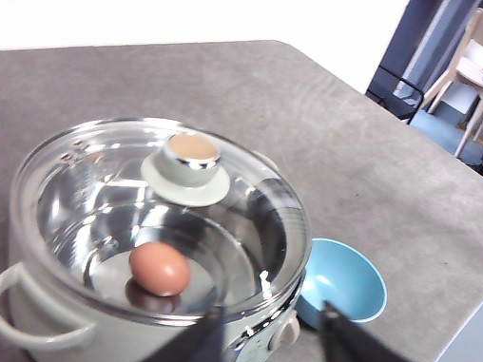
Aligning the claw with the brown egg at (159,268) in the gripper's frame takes 98 mm left and 91 mm down.
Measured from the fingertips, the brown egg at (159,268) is 259 mm away.
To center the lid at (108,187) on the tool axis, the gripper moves 153 mm left and 34 mm down.
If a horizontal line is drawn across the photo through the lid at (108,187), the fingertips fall below it.
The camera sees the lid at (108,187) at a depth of 404 mm.
